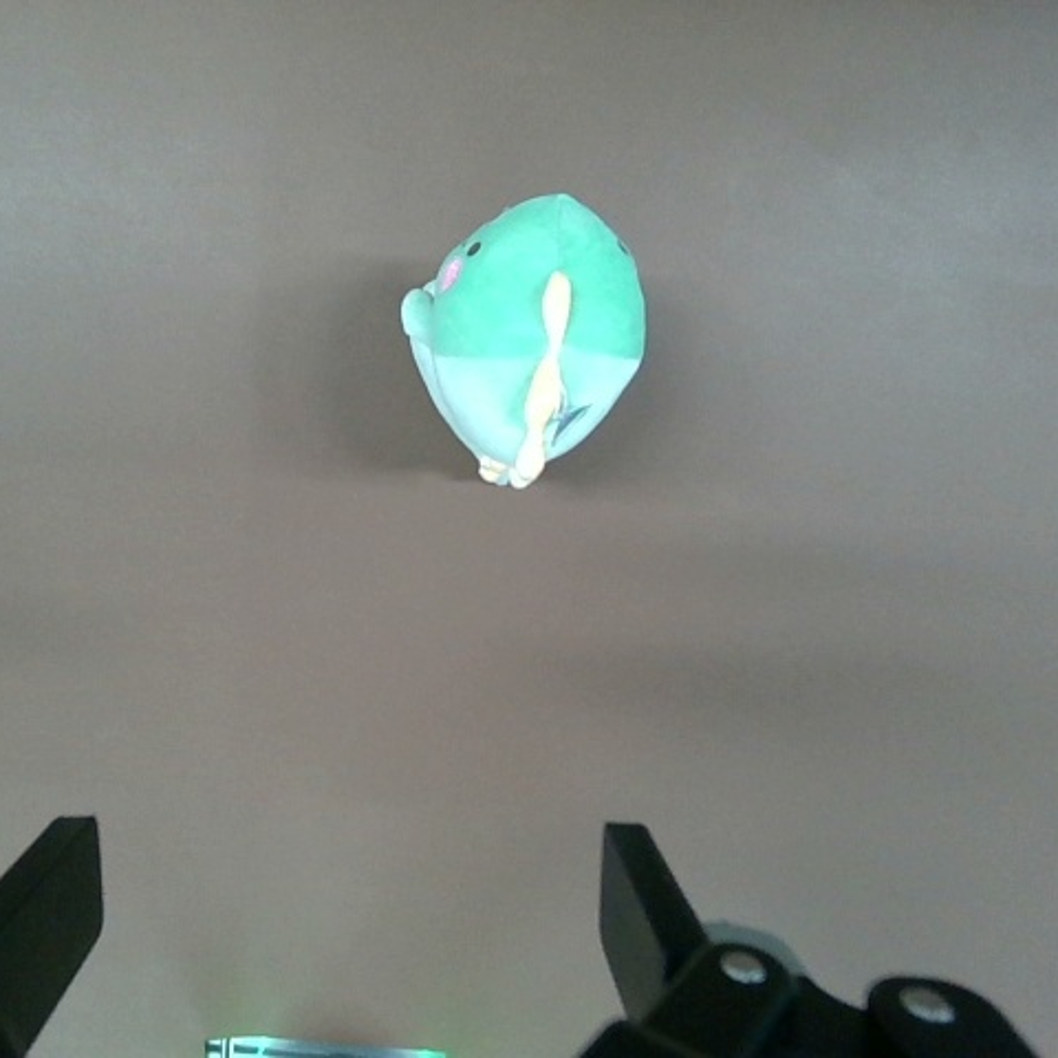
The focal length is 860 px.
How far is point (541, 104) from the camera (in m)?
0.520
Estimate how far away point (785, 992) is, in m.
0.100
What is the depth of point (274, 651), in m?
0.602
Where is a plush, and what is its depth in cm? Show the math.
Pixel: (525, 331)
Endpoints: (458, 248), (601, 418)
Apparent size = sqrt((601 - 458)^2 + (418 - 248)^2) = 222 px
Real size: about 10.5 cm
Depth = focal length * real size / apparent size = 860 * 10.5 / 222 = 40.7 cm
